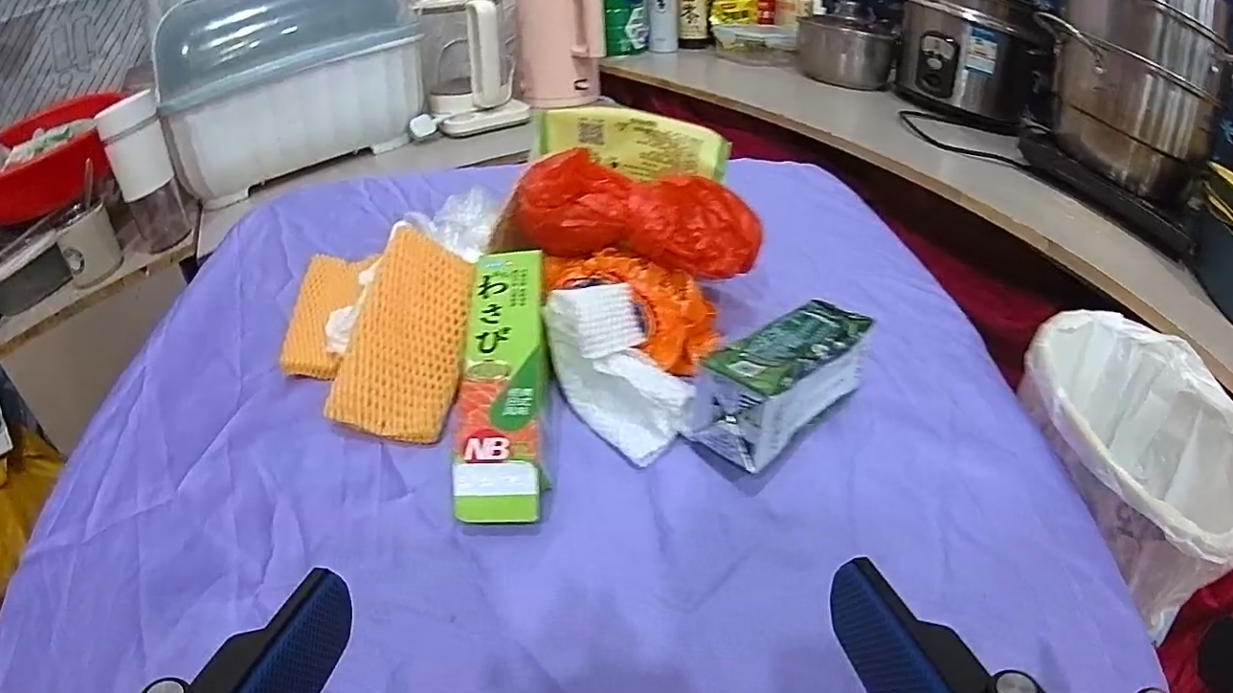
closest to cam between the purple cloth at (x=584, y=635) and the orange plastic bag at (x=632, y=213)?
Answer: purple cloth
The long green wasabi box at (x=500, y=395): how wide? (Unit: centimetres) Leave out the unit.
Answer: 4.4
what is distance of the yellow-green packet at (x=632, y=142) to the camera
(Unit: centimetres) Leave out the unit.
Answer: 41.1
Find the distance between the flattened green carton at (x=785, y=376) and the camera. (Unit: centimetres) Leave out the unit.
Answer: 26.1
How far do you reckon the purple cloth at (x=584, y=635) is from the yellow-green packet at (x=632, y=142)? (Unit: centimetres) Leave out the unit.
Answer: 34.2
